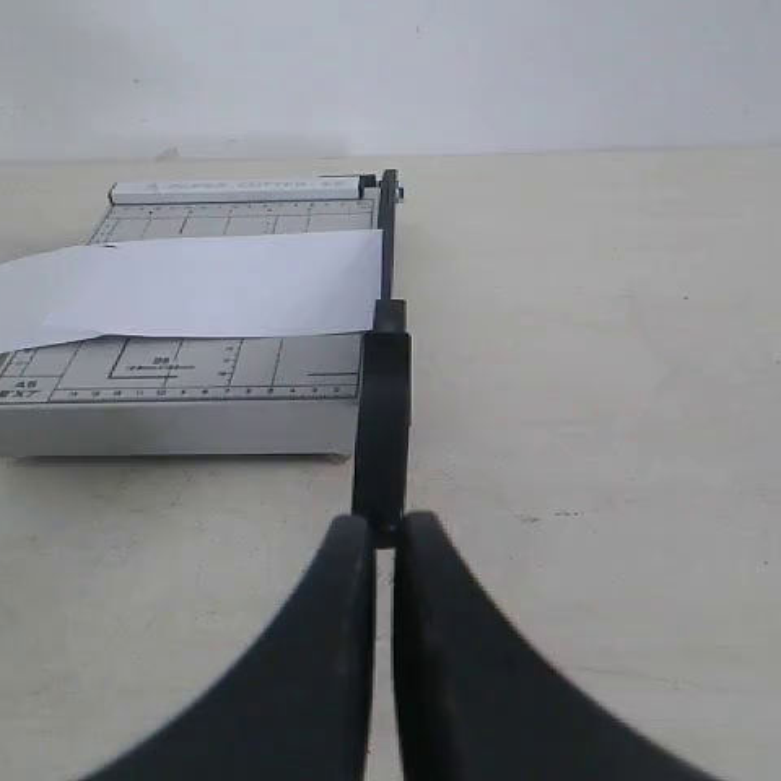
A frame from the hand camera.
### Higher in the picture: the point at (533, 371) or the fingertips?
the point at (533, 371)

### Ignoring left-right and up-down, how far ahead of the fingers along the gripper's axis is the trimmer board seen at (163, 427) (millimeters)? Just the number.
236

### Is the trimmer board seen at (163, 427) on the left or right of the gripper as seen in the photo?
left

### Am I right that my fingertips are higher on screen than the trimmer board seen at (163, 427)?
no

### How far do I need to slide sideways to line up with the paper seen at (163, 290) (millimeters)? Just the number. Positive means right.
-119

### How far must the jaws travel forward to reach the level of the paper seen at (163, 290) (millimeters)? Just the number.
323

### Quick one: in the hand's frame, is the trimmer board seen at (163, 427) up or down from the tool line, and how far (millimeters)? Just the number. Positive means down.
88

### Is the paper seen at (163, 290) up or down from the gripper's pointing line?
down

